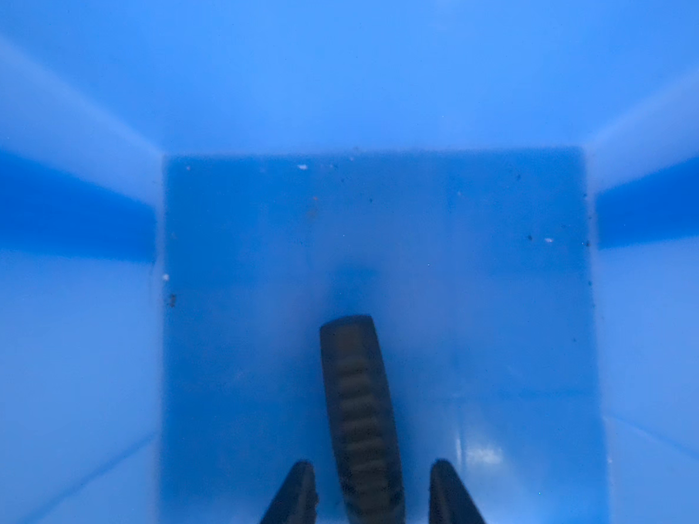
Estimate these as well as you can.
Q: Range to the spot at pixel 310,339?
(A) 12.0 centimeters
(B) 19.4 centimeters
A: (A) 12.0 centimeters
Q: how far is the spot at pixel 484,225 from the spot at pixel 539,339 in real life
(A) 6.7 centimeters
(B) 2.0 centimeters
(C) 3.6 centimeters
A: (C) 3.6 centimeters
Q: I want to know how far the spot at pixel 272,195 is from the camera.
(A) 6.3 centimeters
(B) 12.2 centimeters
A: (B) 12.2 centimeters
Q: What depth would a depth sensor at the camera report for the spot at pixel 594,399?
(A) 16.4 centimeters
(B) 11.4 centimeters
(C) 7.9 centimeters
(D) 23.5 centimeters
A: (B) 11.4 centimeters
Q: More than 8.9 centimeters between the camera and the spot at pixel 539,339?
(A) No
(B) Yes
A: (B) Yes
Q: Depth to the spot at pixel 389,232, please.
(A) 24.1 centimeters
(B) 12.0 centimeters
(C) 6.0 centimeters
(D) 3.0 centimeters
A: (B) 12.0 centimeters
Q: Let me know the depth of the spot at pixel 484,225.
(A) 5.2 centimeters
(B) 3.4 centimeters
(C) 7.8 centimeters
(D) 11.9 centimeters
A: (D) 11.9 centimeters
